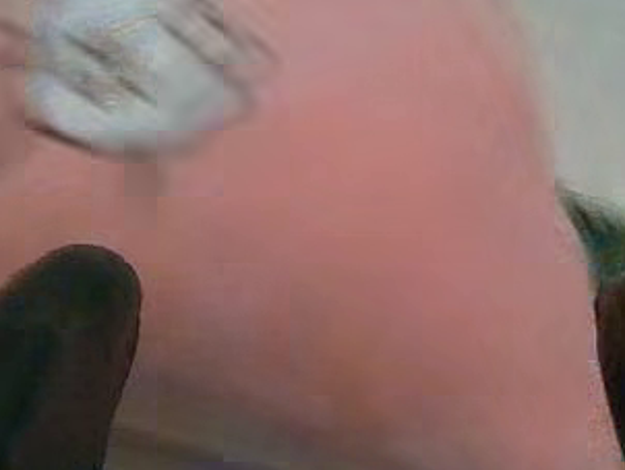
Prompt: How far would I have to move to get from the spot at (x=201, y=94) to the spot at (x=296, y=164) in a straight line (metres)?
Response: Best guess: 0.032 metres.

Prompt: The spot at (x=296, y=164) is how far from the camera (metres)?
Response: About 0.226 metres from the camera.

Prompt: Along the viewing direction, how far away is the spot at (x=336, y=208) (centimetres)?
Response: Roughly 22.4 centimetres from the viewpoint.

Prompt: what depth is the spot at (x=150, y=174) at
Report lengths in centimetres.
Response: It's 21.4 centimetres away.

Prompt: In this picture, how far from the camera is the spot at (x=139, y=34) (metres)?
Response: 0.235 metres from the camera.

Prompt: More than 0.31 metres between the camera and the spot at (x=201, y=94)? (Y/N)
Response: N.

